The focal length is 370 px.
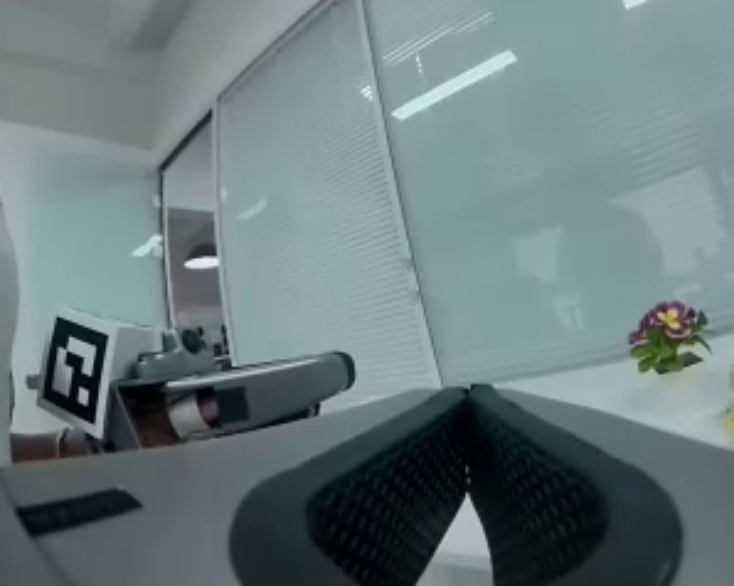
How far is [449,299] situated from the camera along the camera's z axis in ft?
3.28

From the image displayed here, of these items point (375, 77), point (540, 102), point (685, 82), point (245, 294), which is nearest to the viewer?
point (685, 82)

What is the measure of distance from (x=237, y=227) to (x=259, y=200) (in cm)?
20.7

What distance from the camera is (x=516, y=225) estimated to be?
33.52 inches

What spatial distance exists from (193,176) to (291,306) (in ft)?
4.12

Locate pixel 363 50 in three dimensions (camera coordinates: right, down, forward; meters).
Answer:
(-0.051, -0.817, 1.123)

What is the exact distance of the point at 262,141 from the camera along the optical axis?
1553mm

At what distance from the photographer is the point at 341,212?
1.25 metres

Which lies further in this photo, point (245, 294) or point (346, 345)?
point (245, 294)

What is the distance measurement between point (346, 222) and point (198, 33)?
76.61 inches

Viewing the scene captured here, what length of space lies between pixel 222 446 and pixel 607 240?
847mm

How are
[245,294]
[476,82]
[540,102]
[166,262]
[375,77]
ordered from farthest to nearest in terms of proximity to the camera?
[166,262] > [245,294] > [375,77] > [476,82] > [540,102]

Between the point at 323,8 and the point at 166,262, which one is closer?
the point at 323,8

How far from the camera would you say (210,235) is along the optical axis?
202.5cm

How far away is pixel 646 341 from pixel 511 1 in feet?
3.11

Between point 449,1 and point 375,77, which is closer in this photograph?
point 449,1

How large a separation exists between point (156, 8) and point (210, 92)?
1.16 meters

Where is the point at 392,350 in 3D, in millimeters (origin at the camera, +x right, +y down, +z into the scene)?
(74, 173, 1146)

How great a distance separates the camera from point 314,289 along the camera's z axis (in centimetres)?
136.4

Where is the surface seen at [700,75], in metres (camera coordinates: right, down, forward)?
(0.702, -0.445, 0.496)

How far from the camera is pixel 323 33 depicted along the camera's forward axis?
1.28 m

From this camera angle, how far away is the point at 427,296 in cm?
104.7

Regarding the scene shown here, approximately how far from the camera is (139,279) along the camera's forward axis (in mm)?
2327
